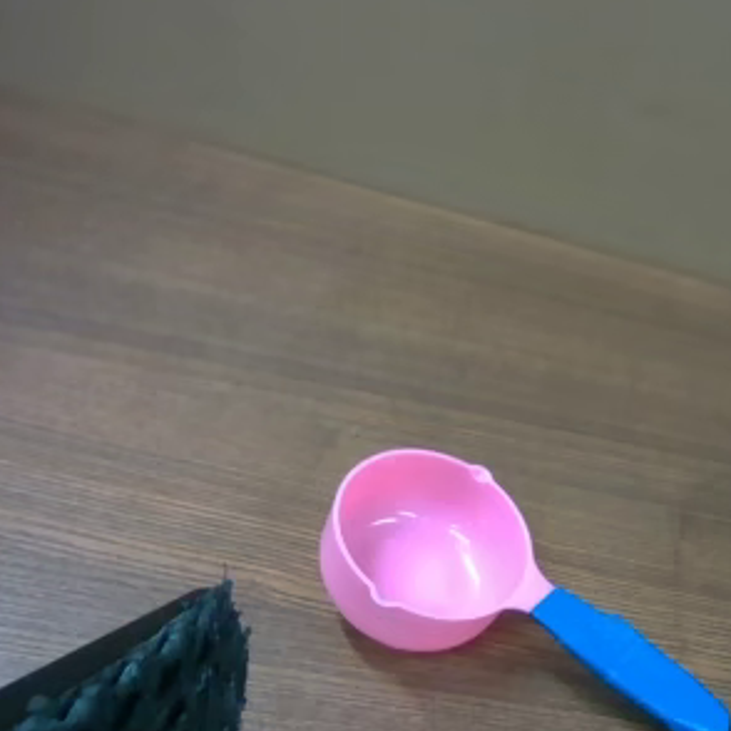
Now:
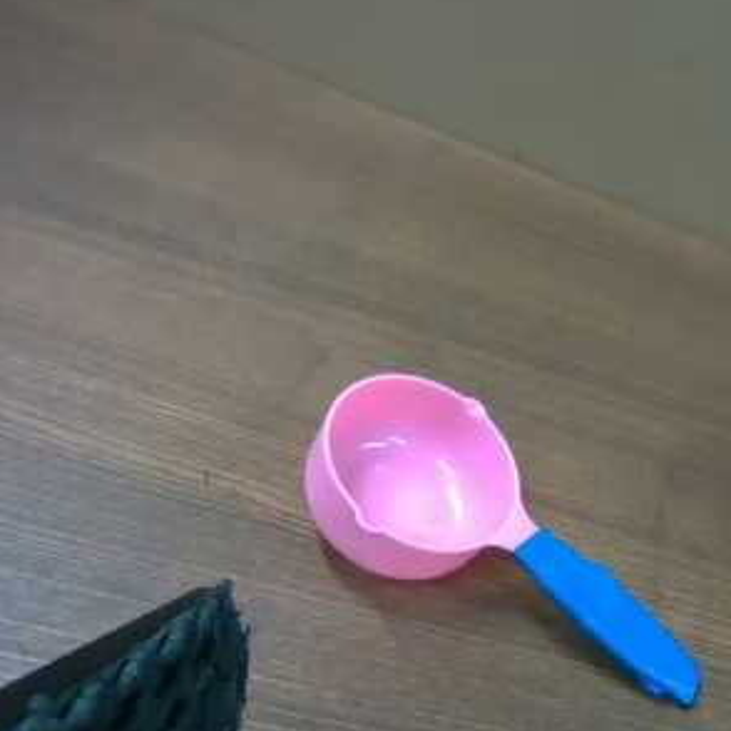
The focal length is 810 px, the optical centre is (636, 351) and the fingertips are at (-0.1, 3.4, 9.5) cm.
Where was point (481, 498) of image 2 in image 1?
[495, 562]
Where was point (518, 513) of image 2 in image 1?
[532, 573]
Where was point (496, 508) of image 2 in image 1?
[510, 571]
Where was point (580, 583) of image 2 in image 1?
[600, 636]
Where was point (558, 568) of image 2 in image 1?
[577, 624]
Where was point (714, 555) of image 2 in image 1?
out of view
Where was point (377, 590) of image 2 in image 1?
[399, 665]
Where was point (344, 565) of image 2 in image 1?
[365, 644]
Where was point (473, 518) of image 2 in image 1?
[489, 583]
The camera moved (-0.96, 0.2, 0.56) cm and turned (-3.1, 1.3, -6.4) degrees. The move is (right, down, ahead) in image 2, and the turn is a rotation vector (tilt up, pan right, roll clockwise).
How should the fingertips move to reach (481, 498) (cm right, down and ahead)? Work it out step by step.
Match in image 1: (495, 562)
Lens distortion: small
Without the rotation = (495, 562) rotated by (3.1, -1.3, 6.4) degrees = (458, 499)
Shift in x = 458 - 481 = -23 px
Pixels from centre = 458 - 636 = -178 px
Depth = (focal length * move right - pixels from centre * move ahead) / shift = (810 * (-0.96) - (-178) * 0.56) / (-23) = (-777.6 - (-99.68)) / (-23) = -677.92 / (-23) = 29.5 cm
Right of the camera = (x - centre x) * depth / focal length = (481 - 636) * 29.5 / 810 = -5.6 cm
Down from the camera = (y - centre y) * depth / focal length = (498 - 351) * 29.5 / 810 = 5.4 cm
From the fingertips = (right, down, depth) - fingertips = (-5.6, 5.4, 29.5) - (-0.1, 3.4, 9.5) = (-5.5, 2.0, 20.0) cm
Between the fingers? no
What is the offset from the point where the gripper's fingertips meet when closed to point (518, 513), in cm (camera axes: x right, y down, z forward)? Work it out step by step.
Match in image 1: (532, 573)
Lens distortion: small
Without the rotation = (532, 573) rotated by (3.1, -1.3, 6.4) degrees = (493, 514)
Shift in x = 493 - 518 = -25 px
Pixels from centre = 493 - 636 = -143 px
Depth = (focal length * move right - pixels from centre * move ahead) / shift = (810 * (-0.96) - (-143) * 0.56) / (-25) = (-777.6 - (-80.08)) / (-25) = -697.52 / (-25) = 27.9 cm
Right of the camera = (x - centre x) * depth / focal length = (518 - 636) * 27.9 / 810 = -4.1 cm
Down from the camera = (y - centre y) * depth / focal length = (513 - 351) * 27.9 / 810 = 5.6 cm
From the fingertips = (right, down, depth) - fingertips = (-4.1, 5.6, 27.9) - (-0.1, 3.4, 9.5) = (-4.0, 2.2, 18.4) cm
Between the fingers? no
